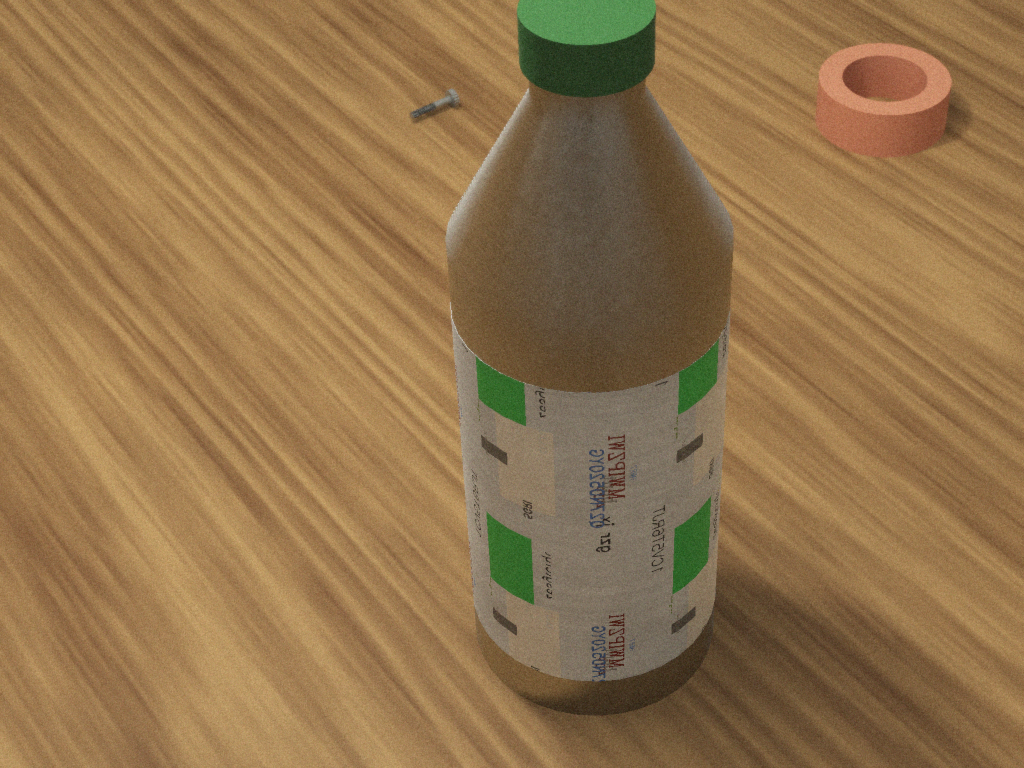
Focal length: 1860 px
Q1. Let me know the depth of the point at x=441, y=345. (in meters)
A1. Maybe 0.628 m.

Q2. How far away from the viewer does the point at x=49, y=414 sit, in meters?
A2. Approximately 0.610 m.

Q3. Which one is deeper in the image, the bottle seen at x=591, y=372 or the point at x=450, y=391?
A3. The point at x=450, y=391 lies farther out.

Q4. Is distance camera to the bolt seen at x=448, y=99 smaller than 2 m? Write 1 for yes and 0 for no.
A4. 1

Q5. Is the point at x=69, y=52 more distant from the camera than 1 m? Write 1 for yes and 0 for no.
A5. 0

